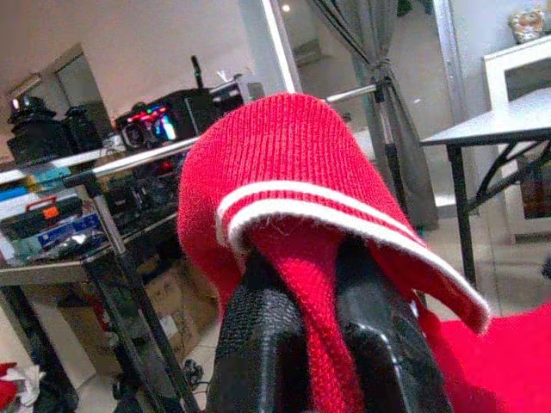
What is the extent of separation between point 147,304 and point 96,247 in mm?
349

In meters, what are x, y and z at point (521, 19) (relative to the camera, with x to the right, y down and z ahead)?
(0.947, -0.734, 1.341)

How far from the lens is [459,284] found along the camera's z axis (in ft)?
0.242

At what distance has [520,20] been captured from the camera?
1.343 m

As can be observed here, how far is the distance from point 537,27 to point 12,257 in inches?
83.76

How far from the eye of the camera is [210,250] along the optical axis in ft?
0.294

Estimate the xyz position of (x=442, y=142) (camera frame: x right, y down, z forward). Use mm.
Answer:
(437, -173, 917)

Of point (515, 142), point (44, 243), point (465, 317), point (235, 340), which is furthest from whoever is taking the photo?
point (44, 243)

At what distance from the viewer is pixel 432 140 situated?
936mm

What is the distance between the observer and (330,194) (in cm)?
6.7

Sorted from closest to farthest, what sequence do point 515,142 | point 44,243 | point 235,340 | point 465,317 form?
point 235,340
point 465,317
point 515,142
point 44,243

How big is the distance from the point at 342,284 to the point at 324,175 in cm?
2.2

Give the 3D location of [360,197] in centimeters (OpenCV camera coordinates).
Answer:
(1.6, -0.2, 6.9)

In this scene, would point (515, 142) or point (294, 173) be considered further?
point (515, 142)

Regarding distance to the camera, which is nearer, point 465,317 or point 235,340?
point 235,340

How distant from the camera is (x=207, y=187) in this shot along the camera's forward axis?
8.0 cm

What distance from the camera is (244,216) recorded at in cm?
6.5

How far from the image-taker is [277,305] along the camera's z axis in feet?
0.195

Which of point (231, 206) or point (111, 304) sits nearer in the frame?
point (231, 206)

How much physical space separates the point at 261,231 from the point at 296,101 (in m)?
0.040

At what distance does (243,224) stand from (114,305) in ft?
3.493

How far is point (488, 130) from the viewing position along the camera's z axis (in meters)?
0.868

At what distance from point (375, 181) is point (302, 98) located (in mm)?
32
